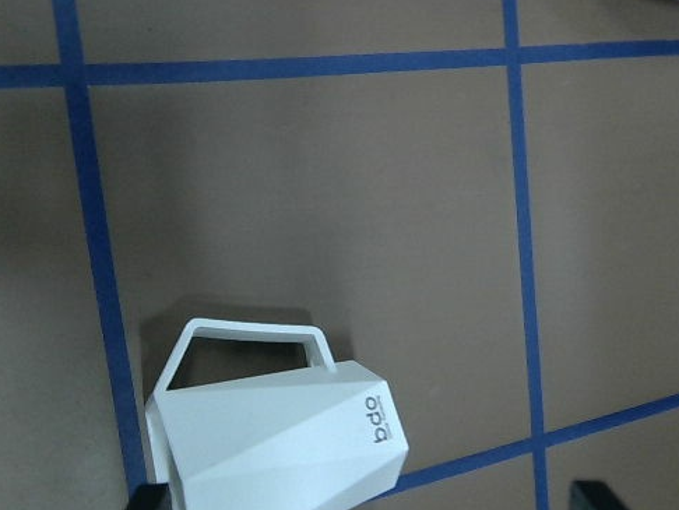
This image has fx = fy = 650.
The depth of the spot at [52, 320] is 0.296 metres.
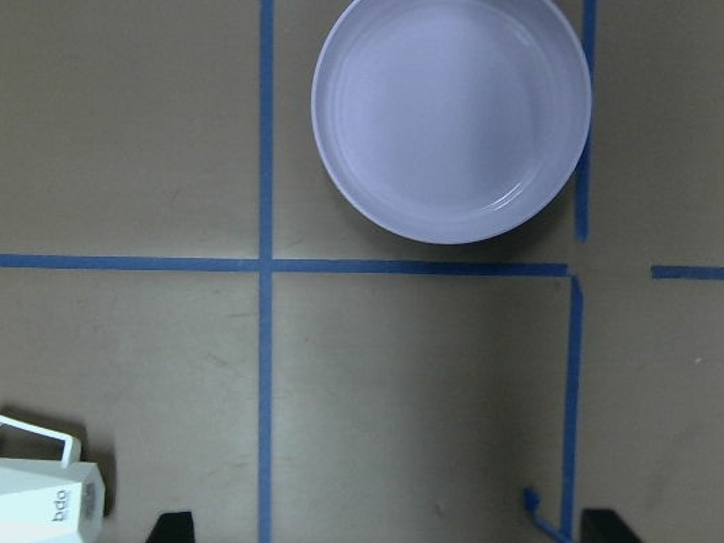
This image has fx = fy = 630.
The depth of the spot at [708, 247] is 0.490 metres.
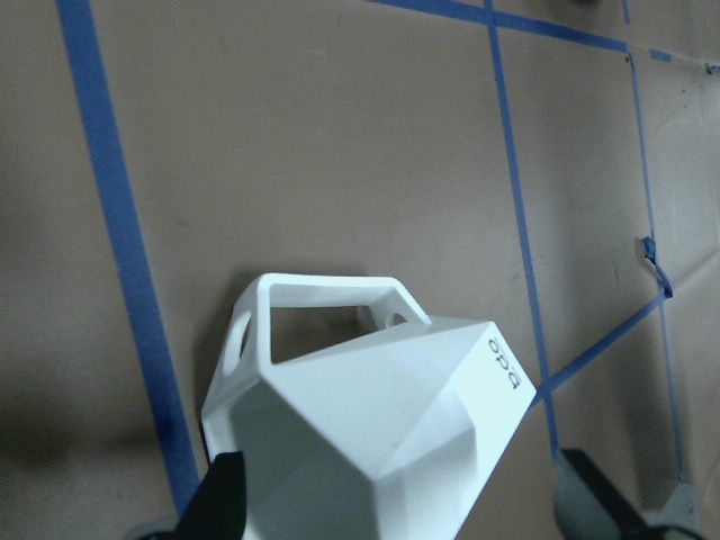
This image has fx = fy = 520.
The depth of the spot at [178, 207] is 0.177 metres.
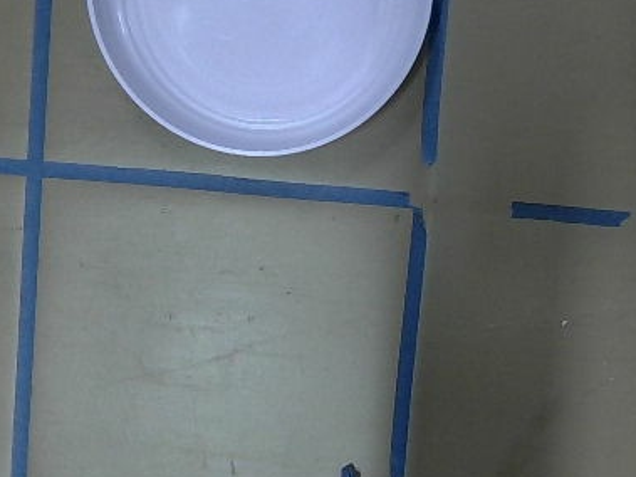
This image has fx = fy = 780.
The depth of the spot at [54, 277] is 0.506 metres.
